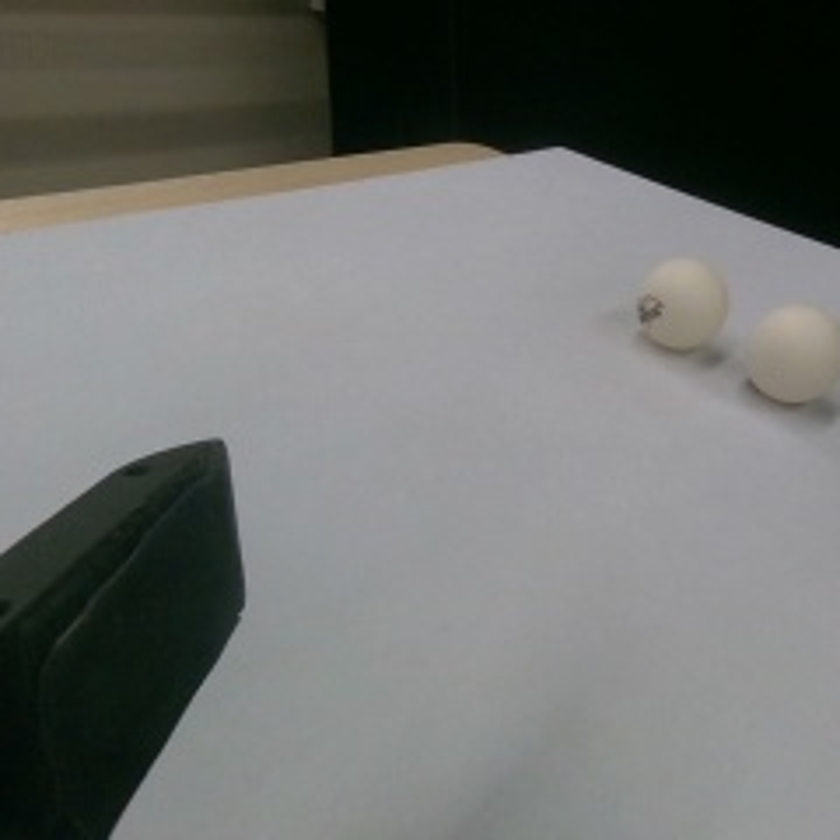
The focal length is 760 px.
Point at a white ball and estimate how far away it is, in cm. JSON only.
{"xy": [684, 295], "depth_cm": 32.0}
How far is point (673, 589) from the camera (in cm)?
21.9
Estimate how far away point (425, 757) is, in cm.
16.6
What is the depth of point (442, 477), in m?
0.25
